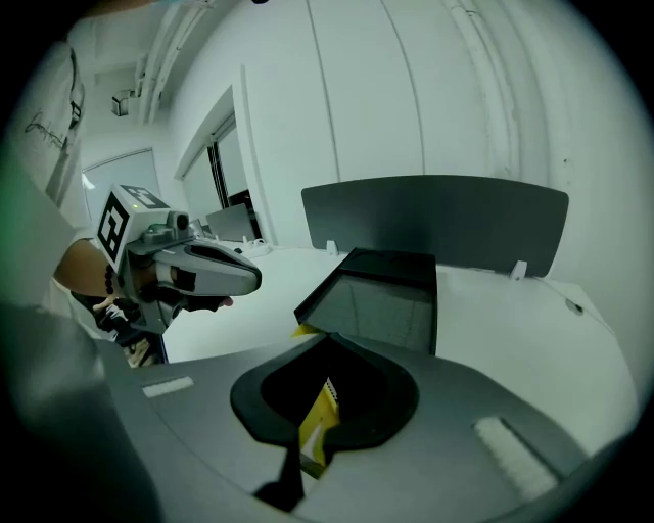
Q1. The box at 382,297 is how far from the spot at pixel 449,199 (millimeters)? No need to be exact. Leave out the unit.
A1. 289

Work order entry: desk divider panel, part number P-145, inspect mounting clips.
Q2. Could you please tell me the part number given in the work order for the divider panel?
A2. P-145

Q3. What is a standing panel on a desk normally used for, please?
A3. Separating workspaces and giving privacy

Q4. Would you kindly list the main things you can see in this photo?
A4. White table, divider panel, black tray, yellow object, hand-held gripper, person's arm, window, pipes

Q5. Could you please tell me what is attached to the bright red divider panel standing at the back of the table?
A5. The divider panel is dark grey rather than red, and light-coloured clips are attached at its lower edge.

